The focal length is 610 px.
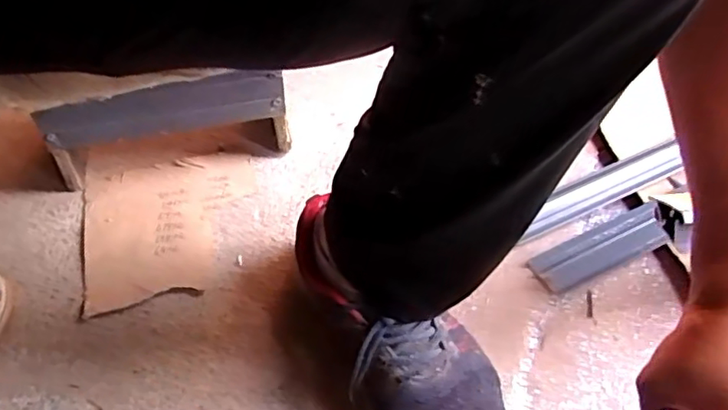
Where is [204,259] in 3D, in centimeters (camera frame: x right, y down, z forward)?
(-16.2, 5.5, 61.9)

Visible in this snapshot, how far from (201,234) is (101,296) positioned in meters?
0.114

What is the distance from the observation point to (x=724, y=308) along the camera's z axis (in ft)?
1.166

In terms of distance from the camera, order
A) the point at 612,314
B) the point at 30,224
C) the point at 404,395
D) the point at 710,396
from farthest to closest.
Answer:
1. the point at 30,224
2. the point at 612,314
3. the point at 404,395
4. the point at 710,396

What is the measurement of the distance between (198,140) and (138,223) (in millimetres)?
135

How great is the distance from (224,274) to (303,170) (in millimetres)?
163

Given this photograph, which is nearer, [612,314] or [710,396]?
[710,396]

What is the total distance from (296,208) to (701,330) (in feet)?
1.367

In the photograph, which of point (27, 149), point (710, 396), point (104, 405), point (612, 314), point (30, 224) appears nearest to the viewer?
point (710, 396)

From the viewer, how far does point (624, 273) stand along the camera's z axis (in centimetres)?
61.7

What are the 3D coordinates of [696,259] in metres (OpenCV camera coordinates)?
(0.205, 0.033, 0.376)

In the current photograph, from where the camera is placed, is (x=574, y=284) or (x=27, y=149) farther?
(x=27, y=149)

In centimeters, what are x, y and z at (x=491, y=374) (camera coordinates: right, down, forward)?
(10.4, 13.8, 49.7)

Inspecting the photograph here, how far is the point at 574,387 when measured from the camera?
533 millimetres

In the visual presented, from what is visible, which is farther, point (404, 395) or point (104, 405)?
point (104, 405)

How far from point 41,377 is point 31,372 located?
0.012 metres

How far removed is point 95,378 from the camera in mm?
532

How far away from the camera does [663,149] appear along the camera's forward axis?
684mm

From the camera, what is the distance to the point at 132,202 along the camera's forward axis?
0.668m

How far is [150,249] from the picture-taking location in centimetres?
62.7

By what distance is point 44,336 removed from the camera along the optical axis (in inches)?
21.98

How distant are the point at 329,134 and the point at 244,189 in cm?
12.8

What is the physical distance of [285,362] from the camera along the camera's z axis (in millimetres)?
540
